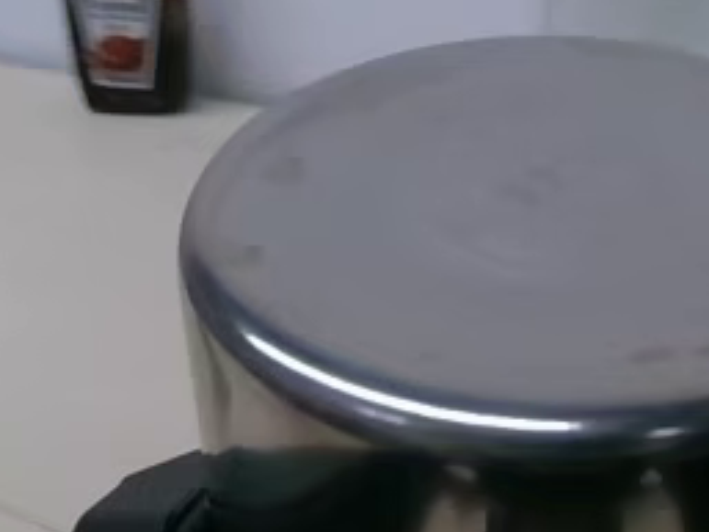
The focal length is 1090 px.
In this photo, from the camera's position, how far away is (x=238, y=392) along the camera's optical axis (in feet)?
0.221

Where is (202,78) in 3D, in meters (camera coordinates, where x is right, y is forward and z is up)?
(-0.101, 0.751, 0.124)

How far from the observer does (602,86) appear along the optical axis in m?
0.093

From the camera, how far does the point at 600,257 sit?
0.072 meters

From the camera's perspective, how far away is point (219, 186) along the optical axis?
8.1 cm

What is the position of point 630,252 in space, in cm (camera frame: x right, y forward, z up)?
(1.8, 7.3, 0.1)

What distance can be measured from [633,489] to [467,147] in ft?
0.112

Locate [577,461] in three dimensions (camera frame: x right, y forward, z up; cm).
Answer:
(1.2, 5.9, -1.1)

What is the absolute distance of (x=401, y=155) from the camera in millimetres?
85

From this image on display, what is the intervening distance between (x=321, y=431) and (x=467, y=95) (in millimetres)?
40

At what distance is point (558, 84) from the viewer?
9.4cm

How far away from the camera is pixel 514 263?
0.072 metres

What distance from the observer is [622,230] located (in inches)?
2.95

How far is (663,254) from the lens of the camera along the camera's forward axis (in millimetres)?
72
